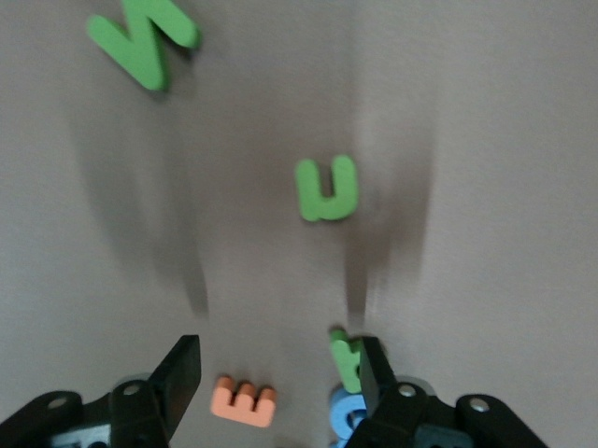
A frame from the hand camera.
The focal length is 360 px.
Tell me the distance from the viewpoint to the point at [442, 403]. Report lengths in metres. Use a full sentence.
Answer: The distance from the camera to the point at [442, 403] is 0.114m.
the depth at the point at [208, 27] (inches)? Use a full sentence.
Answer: Along the camera's viewing axis, the point at [208, 27] is 5.2in out.
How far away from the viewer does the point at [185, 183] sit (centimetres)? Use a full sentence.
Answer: From where the picture was taken, the point at [185, 183] is about 15.3cm away.
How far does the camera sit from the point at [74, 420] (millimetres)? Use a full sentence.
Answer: Measured from the camera, the point at [74, 420] is 101mm away.
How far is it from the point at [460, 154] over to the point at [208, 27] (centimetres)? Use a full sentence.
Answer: The estimated distance from the point at [208, 27] to the point at [460, 154] is 10.6cm.
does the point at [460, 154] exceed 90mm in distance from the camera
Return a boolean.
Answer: true
